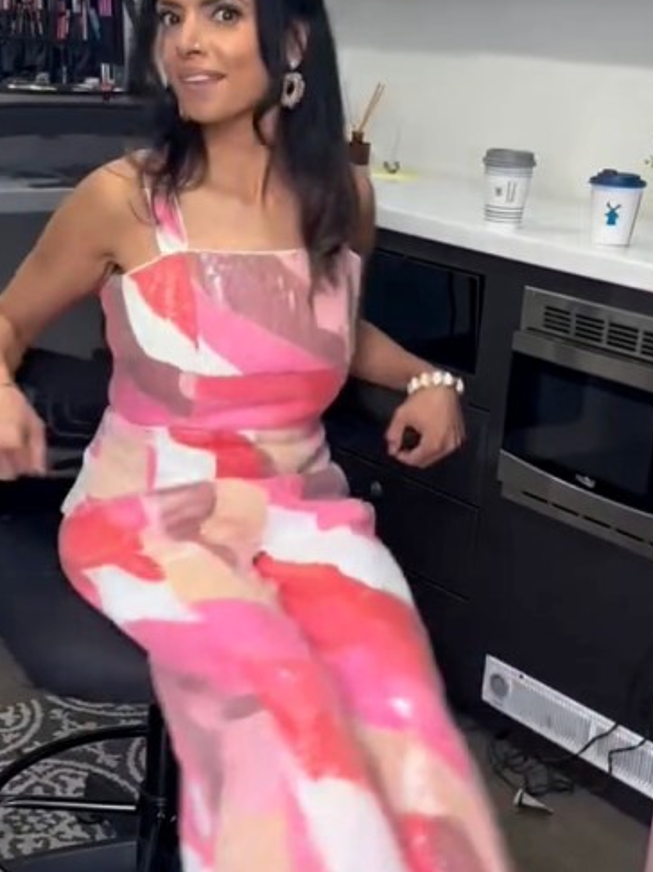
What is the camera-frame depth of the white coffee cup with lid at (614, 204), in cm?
194.5
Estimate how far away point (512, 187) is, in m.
2.088
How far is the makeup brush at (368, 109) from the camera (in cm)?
269.5
